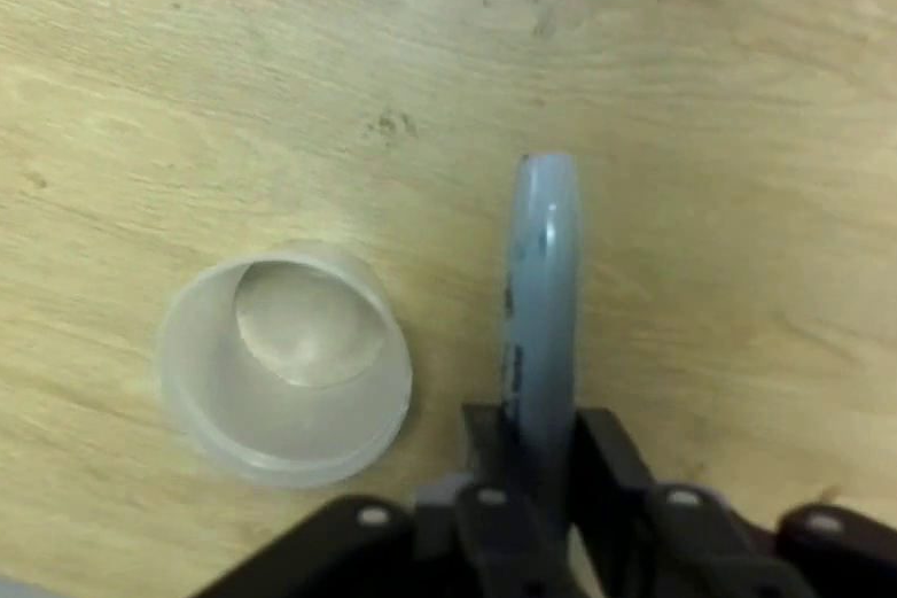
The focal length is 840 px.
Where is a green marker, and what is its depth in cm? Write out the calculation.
Location: (543, 303)
Edges: (534, 466), (548, 154)
Size in the image = √((548 − 534)² + (466 − 154)²) = 312 px
Real size ≈ 5.9 cm
Distance from the camera = focal length × real size ÷ size in the image = 840 × 5.9 ÷ 312 = 15.9 cm
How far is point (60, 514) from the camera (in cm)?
53.0
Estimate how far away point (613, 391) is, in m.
0.452
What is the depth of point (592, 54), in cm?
38.2
